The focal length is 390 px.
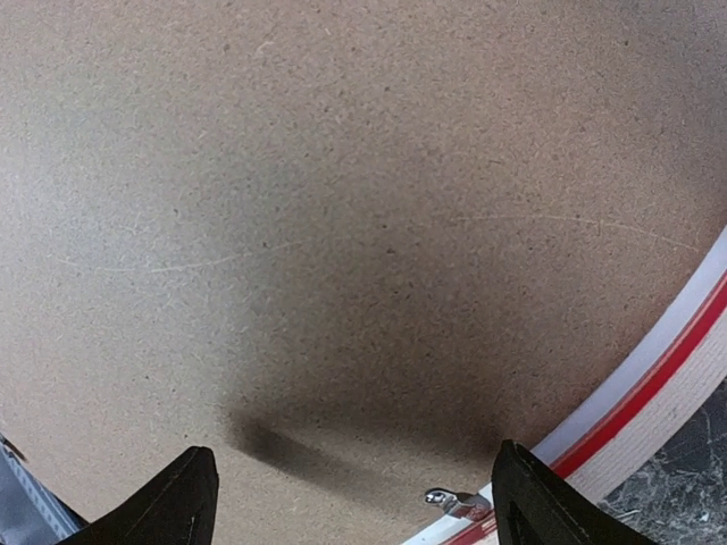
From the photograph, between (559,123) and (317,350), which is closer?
(559,123)

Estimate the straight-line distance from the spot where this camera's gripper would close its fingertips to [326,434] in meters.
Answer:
0.013

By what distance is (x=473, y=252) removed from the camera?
82mm

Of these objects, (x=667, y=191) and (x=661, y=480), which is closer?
(x=667, y=191)

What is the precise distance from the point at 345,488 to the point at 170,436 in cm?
5.7

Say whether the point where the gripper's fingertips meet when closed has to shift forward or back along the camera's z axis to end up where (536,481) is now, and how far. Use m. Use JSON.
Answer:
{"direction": "back", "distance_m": 0.024}

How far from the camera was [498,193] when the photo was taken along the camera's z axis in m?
0.078

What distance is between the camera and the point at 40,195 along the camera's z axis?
90 millimetres

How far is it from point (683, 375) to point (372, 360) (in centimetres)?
8.8

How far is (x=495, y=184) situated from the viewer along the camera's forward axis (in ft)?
0.254

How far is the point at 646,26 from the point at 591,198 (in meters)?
0.047

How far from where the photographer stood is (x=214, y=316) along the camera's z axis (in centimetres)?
9.3

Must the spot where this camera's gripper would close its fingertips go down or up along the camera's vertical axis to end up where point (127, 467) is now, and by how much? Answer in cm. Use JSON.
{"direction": "down", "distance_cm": 2.0}

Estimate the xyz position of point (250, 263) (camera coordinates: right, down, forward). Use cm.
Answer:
(-2.4, -0.2, 8.8)

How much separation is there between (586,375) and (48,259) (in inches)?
6.27

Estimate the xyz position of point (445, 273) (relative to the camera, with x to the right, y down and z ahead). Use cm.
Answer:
(2.0, 0.0, 8.4)

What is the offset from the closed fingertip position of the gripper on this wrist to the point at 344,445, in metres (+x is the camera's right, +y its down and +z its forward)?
(-0.003, -0.004, 0.007)

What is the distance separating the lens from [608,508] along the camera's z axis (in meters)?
0.101

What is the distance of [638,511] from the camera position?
0.318 feet

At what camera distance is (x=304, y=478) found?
0.346ft

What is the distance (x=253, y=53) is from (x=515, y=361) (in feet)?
0.309

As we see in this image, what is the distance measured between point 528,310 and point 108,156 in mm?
112

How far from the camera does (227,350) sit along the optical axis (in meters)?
0.095

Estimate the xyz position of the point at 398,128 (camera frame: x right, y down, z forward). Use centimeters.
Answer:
(0.9, -3.0, 7.6)
